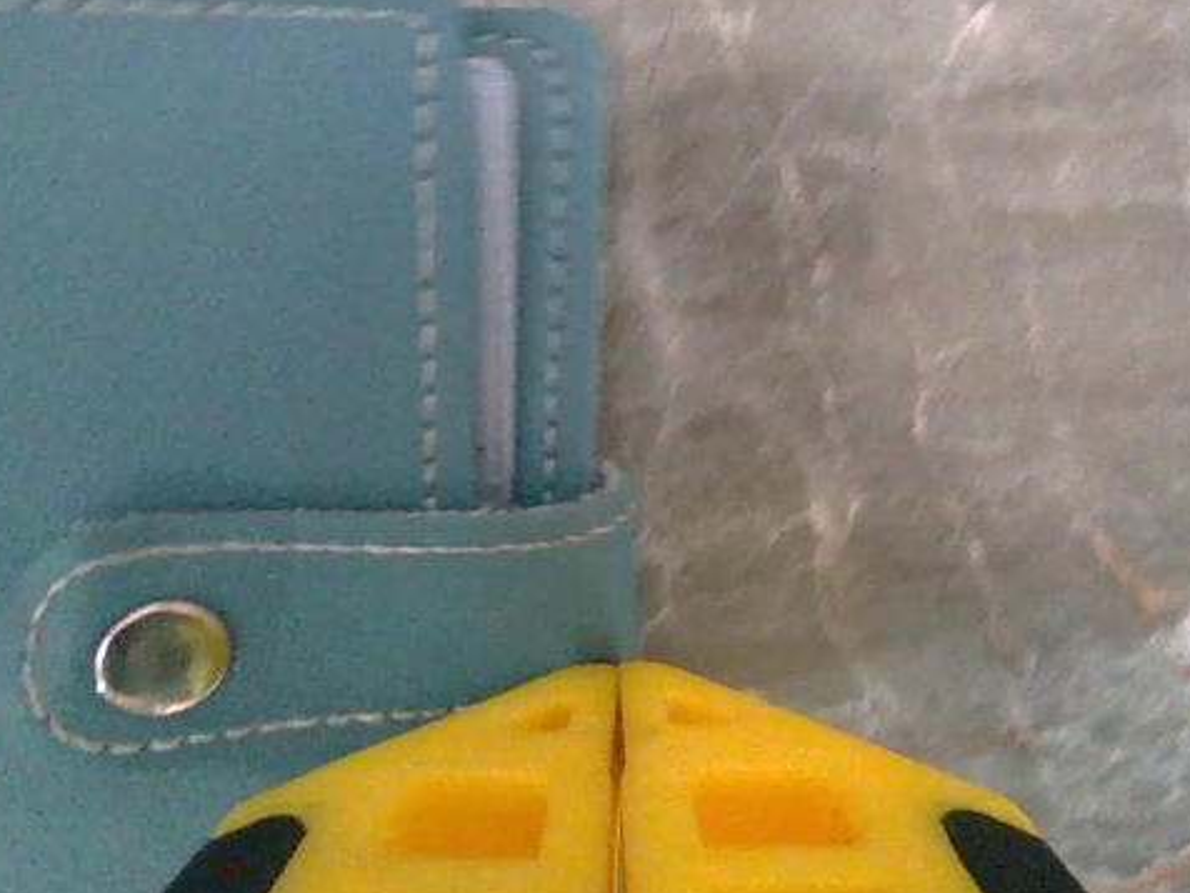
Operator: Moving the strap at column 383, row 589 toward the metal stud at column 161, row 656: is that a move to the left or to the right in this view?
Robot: left
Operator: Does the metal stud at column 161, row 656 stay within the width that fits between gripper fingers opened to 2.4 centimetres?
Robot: yep
